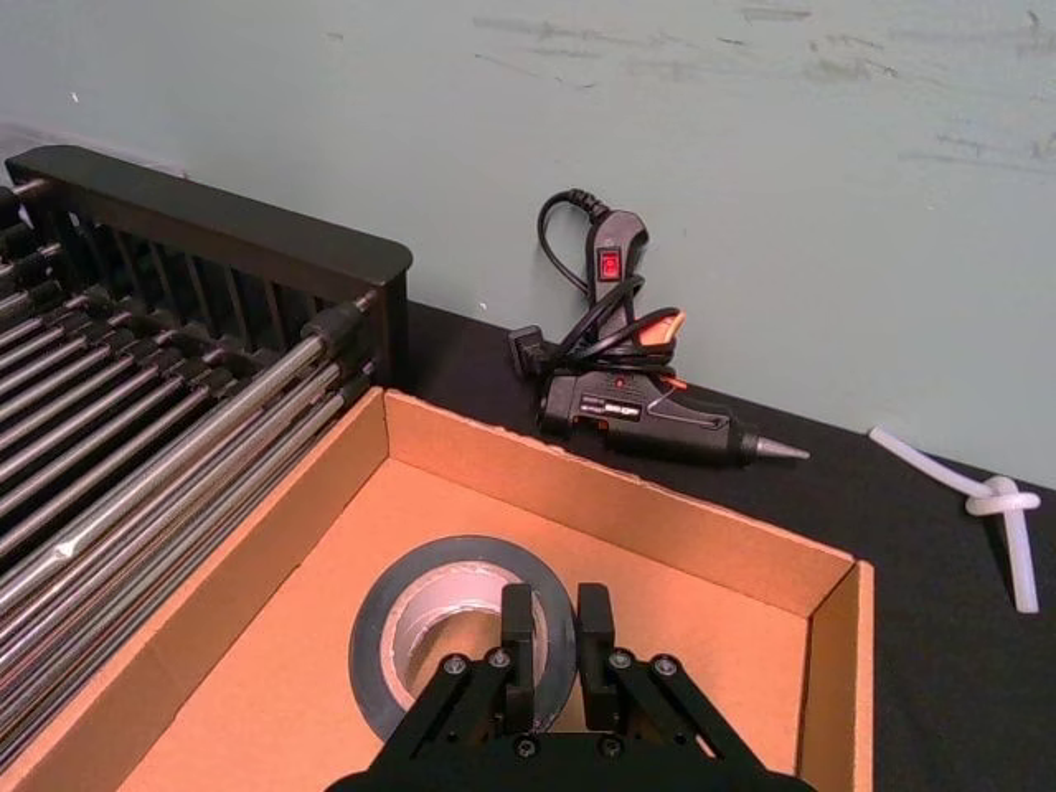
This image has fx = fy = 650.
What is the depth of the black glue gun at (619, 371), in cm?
30.5
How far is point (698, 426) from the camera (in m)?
0.29
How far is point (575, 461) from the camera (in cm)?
25.1
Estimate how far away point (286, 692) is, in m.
0.21
